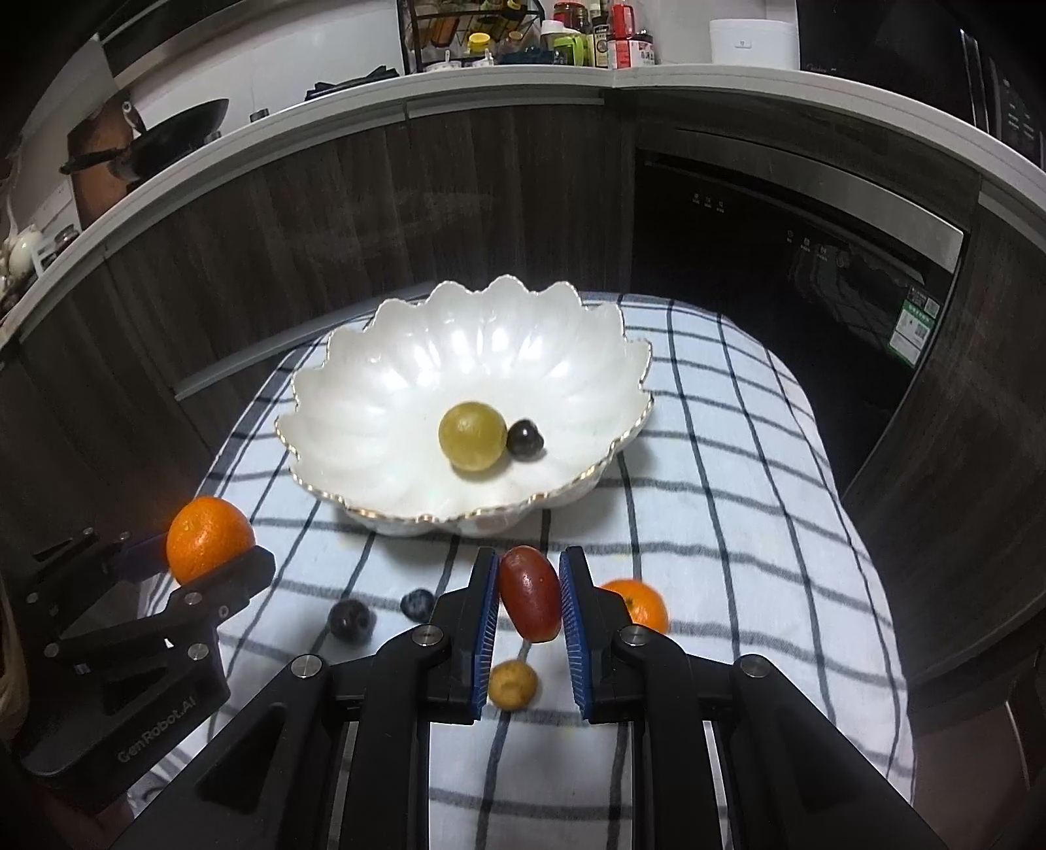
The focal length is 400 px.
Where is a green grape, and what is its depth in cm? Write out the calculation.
Position in the image: (474, 432)
Endpoints: (472, 401), (472, 471)
Apparent size = 471 − 401 = 70 px
Actual size ≈ 4.7 cm
Distance = focal length × actual size / apparent size = 400 × 4.7 / 70 = 26.9 cm
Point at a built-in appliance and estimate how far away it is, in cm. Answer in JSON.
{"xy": [829, 267], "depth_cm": 34.9}
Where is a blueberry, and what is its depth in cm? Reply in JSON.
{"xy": [350, 621], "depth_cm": 20.1}
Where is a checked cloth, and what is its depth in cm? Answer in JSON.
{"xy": [720, 509], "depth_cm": 25.3}
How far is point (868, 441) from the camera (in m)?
0.380
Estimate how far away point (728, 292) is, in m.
0.547
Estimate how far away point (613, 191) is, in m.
0.664
